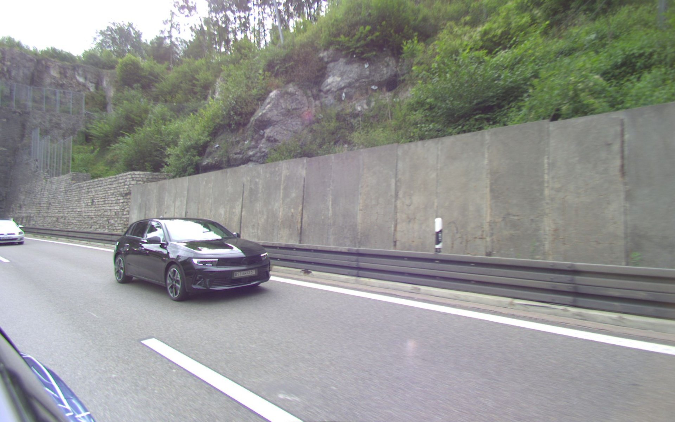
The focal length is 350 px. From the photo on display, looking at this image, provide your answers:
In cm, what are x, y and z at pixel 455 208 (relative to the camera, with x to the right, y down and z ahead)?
(243, -4, 694)

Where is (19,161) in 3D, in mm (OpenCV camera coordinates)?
(-35034, -5292, 39260)

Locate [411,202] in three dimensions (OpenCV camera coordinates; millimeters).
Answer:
(1728, -158, 7606)

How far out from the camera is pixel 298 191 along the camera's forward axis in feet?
33.0

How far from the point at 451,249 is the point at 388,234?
1530mm

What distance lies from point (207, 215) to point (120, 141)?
34698mm

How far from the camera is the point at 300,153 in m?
13.2

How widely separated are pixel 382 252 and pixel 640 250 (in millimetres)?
4091

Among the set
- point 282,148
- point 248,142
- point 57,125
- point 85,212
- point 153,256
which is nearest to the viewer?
point 153,256

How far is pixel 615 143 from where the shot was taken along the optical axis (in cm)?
536

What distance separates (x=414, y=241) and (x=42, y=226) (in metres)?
34.3

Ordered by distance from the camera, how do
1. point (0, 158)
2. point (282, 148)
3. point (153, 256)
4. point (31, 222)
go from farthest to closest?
point (0, 158), point (31, 222), point (282, 148), point (153, 256)

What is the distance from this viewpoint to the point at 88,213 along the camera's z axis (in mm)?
22841

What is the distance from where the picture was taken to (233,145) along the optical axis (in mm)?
17107

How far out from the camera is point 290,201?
404 inches

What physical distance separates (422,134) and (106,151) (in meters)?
42.5

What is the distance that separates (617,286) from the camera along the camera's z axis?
4.77m

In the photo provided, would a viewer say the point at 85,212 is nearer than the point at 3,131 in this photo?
Yes

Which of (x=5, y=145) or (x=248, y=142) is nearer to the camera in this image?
(x=248, y=142)

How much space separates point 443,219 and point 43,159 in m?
41.1

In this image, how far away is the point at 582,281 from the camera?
16.5 ft

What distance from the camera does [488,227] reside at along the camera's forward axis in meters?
6.51

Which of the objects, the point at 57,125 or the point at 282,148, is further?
the point at 57,125
